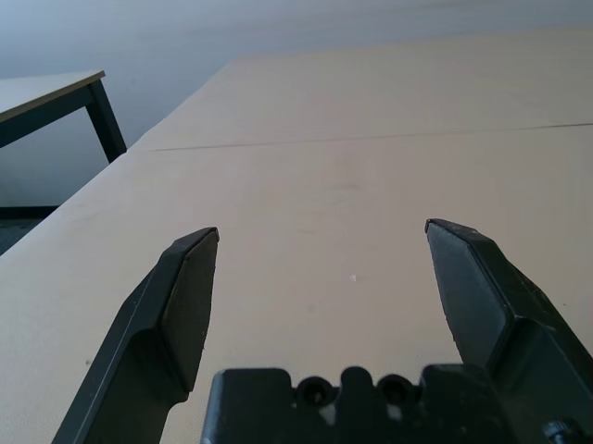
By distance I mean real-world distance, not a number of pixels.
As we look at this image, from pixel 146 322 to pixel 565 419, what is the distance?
0.08m

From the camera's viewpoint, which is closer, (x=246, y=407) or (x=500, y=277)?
(x=246, y=407)

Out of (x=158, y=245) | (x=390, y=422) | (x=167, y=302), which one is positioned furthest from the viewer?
(x=158, y=245)

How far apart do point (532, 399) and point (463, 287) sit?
0.095 feet

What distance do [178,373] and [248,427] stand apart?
36 mm

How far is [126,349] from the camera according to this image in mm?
73

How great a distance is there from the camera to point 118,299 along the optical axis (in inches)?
8.59

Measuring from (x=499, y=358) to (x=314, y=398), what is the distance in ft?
0.15

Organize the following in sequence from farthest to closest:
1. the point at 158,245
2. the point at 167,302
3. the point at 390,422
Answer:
the point at 158,245 → the point at 167,302 → the point at 390,422

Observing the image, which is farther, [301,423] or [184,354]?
[184,354]

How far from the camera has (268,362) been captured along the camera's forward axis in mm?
175

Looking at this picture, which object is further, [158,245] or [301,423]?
[158,245]

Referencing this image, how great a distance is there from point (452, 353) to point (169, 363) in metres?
0.14

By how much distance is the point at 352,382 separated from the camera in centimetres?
6.2

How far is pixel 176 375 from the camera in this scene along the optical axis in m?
0.09

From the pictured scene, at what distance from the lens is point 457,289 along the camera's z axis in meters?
0.10

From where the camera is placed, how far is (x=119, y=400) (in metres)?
0.07

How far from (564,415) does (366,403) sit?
1.56 inches

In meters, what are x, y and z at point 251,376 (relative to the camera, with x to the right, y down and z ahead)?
(-0.008, 0.027, 0.064)

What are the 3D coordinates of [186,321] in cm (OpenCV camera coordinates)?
(-2.8, 2.5, 9.3)

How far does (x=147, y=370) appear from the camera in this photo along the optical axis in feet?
0.26

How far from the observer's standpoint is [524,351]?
0.08 m

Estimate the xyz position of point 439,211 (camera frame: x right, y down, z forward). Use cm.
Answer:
(10.7, -0.9, 27.4)
